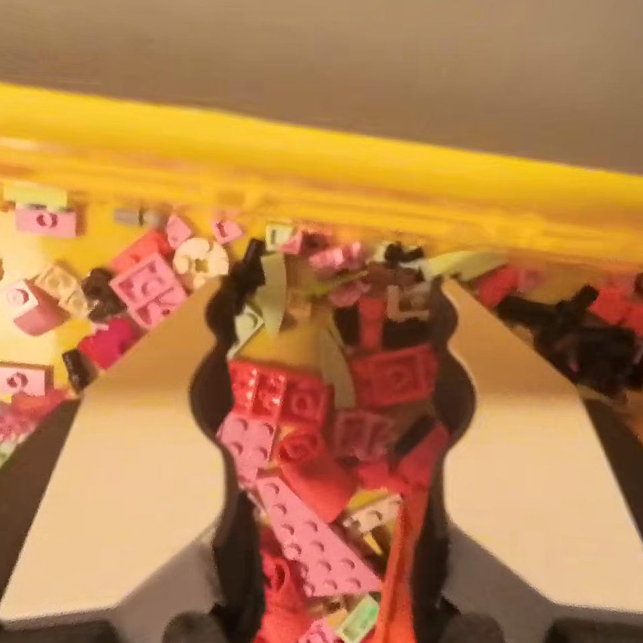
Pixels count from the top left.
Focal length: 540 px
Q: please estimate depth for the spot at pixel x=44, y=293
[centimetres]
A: About 15.8 cm from the camera.
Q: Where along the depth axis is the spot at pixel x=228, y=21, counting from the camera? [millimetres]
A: 151 mm.
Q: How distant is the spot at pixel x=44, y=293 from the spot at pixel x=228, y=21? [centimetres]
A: About 9.1 cm apart.
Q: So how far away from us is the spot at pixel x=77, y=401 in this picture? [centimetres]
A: Approximately 9.3 cm.
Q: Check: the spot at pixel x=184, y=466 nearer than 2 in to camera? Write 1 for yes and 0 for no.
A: 0
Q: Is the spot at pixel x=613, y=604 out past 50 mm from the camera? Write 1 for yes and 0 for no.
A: 1
